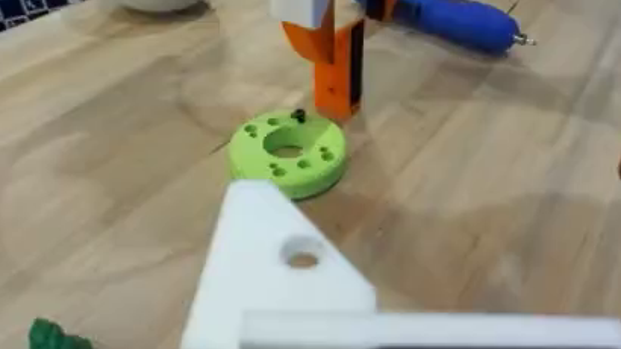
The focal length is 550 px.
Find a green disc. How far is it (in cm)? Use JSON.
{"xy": [287, 150], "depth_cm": 43.8}
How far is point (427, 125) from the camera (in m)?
0.479
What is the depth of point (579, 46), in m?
0.609
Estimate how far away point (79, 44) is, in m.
0.563
